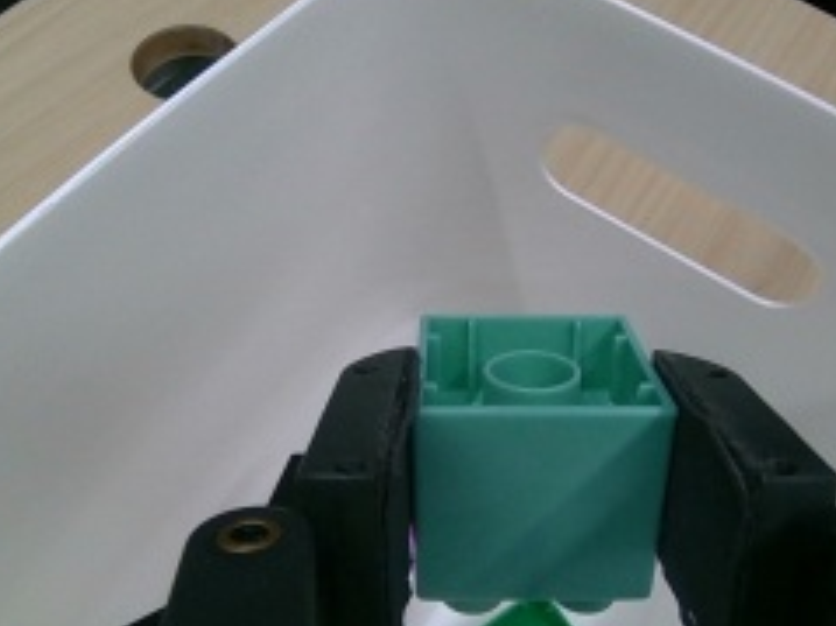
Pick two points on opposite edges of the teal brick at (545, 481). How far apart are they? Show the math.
True size ≈ 3.6 cm
Edges: (545, 316), (545, 599)
Apparent size = 599 - 316 = 283 px
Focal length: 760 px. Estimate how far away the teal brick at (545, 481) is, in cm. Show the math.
Distance from the camera = focal length · true size / apparent size = 760 · 3.6 / 283 = 9.7 cm
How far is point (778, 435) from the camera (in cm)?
7.7
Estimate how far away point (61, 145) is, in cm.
32.0
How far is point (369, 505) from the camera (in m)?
0.071
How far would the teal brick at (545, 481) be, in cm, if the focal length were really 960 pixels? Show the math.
Distance from the camera = focal length · true size / apparent size = 960 · 3.6 / 283 = 12.2 cm
